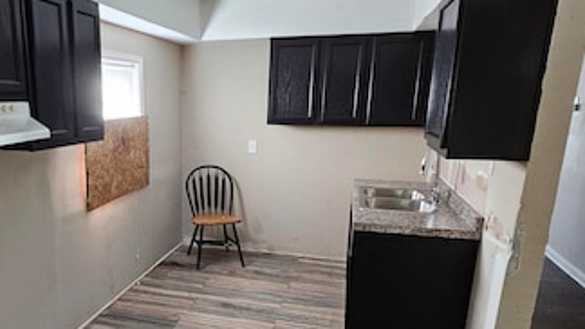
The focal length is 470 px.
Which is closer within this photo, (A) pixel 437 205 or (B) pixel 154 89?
(A) pixel 437 205

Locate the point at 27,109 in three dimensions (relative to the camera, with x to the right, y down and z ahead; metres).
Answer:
(-1.16, -0.25, 1.93)

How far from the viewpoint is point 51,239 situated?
8.80ft

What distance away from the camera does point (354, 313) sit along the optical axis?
9.42 feet

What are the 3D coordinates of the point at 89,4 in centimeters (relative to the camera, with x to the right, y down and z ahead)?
(-106, -83, 241)

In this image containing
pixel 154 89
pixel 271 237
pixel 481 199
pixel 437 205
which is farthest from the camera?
pixel 271 237

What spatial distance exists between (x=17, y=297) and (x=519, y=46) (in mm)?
2698

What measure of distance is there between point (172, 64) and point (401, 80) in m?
2.15

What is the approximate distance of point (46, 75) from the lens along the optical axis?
2058mm

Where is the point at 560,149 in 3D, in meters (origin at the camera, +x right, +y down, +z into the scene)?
(1.05, -0.04, 2.26)

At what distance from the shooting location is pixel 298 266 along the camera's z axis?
4766 millimetres

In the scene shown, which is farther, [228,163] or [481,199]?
[228,163]

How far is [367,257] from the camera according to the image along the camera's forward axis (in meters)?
2.79

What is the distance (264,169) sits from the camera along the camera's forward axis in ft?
16.6

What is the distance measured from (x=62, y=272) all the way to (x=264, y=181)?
2595mm

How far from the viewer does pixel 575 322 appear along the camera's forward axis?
3.87 meters

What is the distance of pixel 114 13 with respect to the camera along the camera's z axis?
123 inches

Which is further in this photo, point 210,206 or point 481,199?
point 210,206

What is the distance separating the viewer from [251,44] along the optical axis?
193 inches

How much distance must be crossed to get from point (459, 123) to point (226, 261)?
120 inches

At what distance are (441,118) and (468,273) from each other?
0.88 meters

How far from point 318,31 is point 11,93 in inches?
128

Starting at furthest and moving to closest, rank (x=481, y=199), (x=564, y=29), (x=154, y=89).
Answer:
(x=154, y=89)
(x=481, y=199)
(x=564, y=29)
